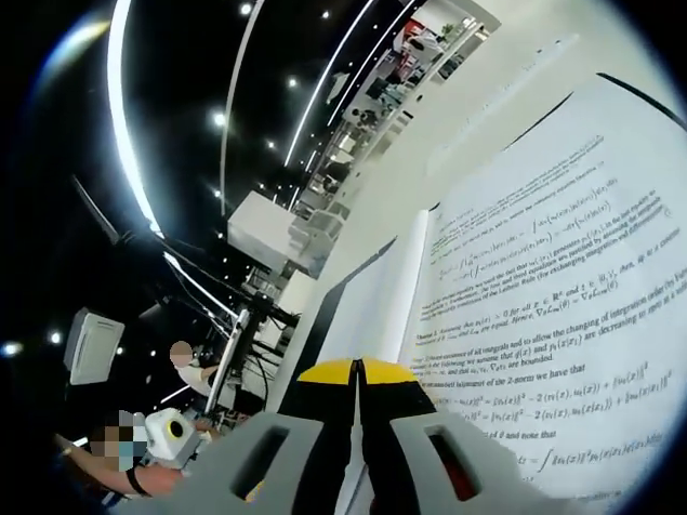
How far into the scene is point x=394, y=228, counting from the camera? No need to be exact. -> Depth: 27 cm.
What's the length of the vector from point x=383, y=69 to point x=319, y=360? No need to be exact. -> 517 cm or so.
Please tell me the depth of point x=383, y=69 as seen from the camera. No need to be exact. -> Roughly 346 cm.
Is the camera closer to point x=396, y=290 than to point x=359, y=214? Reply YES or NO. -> YES
